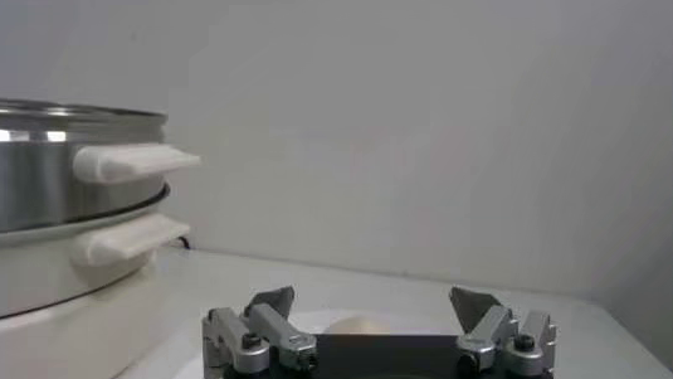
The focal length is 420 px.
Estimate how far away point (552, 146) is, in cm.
57.4
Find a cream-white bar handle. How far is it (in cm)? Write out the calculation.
Pixel: (105, 163)
Edges: (73, 165), (200, 160)
Size in the image = √((200 - 73)² + (165 - 160)²) = 127 px
True size ≈ 9.0 cm
Depth = focal length × true size / size in the image = 420 × 9.0 / 127 = 29.8 cm
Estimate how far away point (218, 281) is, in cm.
57.1
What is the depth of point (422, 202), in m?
0.618
